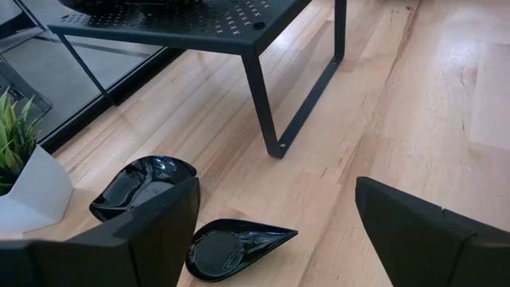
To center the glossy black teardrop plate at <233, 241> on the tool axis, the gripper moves 3 centimetres left and 10 centimetres down.
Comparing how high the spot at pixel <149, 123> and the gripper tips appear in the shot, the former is higher.
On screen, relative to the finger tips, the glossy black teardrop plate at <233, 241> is lower.
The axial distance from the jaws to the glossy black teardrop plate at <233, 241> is 8 centimetres.
